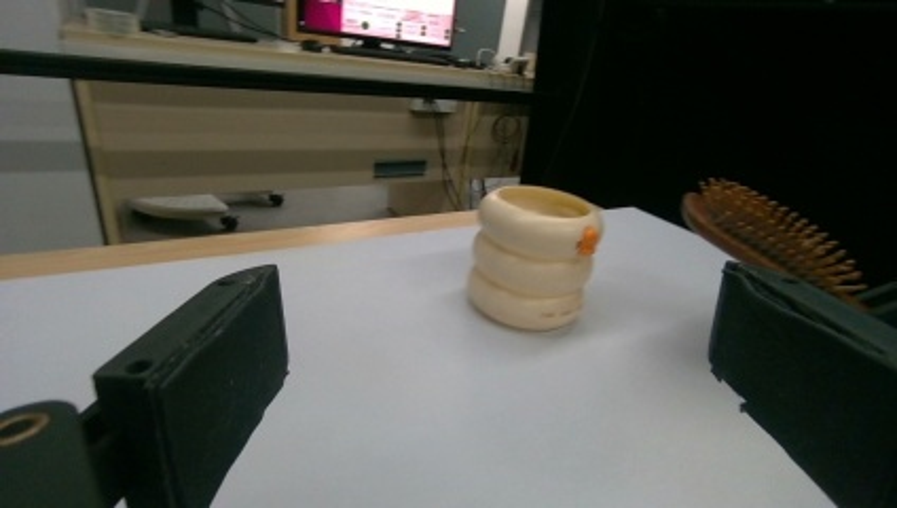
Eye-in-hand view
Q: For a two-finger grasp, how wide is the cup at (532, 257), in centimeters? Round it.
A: 10 cm
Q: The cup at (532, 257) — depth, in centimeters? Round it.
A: 35 cm
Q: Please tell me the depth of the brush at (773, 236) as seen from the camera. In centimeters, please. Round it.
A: 32 cm
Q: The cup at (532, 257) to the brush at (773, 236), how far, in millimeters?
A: 166 mm
